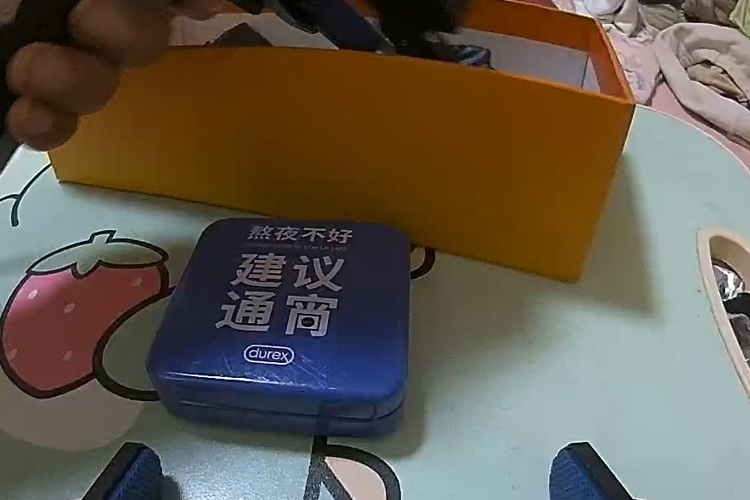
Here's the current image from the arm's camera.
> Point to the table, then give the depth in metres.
(564, 353), 0.14 metres
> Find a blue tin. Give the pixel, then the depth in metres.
(286, 328), 0.12 metres
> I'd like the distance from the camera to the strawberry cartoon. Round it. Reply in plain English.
The camera sees the strawberry cartoon at a depth of 0.16 metres.
